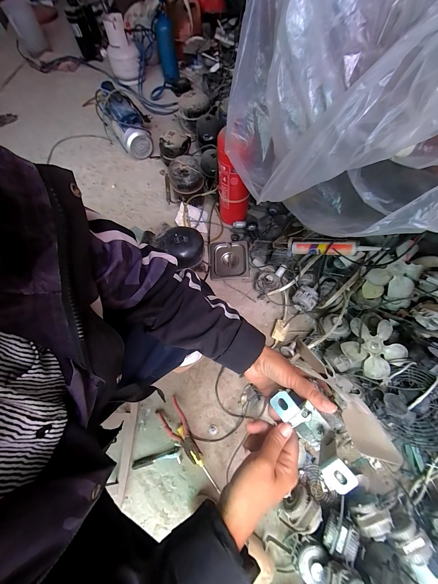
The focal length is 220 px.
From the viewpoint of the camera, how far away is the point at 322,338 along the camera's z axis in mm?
707

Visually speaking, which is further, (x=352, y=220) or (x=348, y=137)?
(x=352, y=220)

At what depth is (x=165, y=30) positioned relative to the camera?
113.9 cm

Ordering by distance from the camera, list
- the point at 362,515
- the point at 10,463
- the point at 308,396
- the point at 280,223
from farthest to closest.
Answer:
the point at 280,223 > the point at 362,515 > the point at 308,396 > the point at 10,463

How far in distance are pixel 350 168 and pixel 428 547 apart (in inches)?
33.09

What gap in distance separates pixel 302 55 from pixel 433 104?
0.25 m

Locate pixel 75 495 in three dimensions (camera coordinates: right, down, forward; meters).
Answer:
(-0.119, 0.168, 0.184)

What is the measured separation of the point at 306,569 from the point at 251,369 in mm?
593

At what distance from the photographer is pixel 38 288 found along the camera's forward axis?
0.16m

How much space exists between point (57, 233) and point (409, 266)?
896 millimetres

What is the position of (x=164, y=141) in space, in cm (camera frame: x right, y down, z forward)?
(-23.8, -66.1, 98.1)

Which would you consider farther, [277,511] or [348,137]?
[277,511]

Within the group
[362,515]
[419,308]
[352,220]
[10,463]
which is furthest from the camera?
[419,308]

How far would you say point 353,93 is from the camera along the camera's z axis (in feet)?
1.03

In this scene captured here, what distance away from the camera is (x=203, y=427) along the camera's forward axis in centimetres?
71.2

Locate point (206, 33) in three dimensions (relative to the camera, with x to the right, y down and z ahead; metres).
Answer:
(-0.073, -1.534, 1.325)

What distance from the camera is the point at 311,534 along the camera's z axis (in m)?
0.57

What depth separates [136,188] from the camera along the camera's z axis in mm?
1075

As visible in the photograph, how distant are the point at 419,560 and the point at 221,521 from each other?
0.64 metres

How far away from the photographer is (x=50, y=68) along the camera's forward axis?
1420mm

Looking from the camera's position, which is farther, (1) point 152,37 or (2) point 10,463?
(1) point 152,37

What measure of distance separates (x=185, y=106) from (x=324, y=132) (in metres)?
1.04

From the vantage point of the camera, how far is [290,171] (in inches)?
17.10
